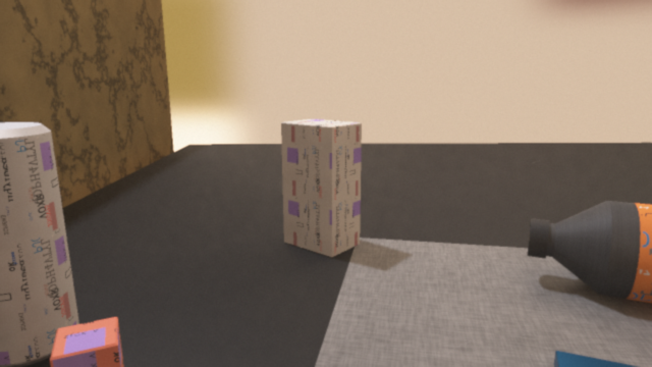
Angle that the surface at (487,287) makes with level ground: 0 degrees
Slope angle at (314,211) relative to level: 90 degrees
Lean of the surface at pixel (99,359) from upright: 0 degrees
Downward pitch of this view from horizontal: 13 degrees
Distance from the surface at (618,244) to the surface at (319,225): 23 centimetres
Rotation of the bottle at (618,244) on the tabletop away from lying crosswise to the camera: 25 degrees
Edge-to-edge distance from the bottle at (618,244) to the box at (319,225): 15 centimetres
